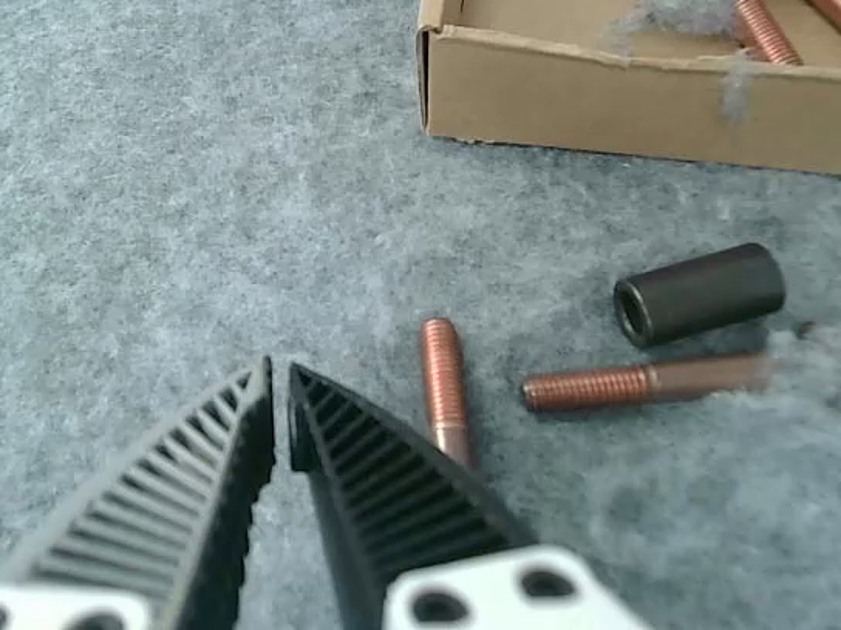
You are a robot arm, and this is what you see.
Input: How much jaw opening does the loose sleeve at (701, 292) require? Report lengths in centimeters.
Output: I'd say 1.6 centimetres.
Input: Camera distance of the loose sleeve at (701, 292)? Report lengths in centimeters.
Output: The loose sleeve at (701, 292) sits about 15.7 centimetres away.
